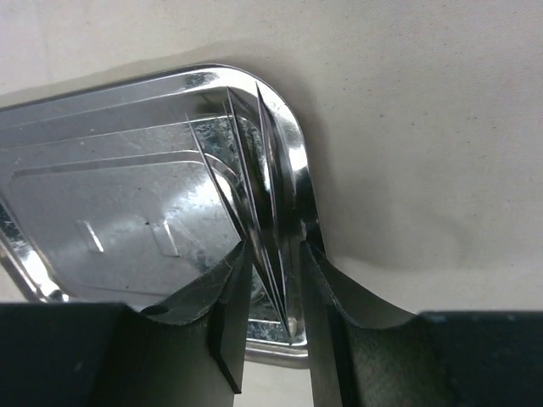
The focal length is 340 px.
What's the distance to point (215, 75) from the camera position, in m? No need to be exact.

Around 0.12 m.

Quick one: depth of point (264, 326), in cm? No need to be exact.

Roughly 19 cm.

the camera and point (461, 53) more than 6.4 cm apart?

Yep

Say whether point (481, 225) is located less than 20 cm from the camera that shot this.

Yep

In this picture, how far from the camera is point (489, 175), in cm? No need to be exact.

Close to 11 cm.

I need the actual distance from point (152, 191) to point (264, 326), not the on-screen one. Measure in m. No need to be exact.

Approximately 0.10 m.

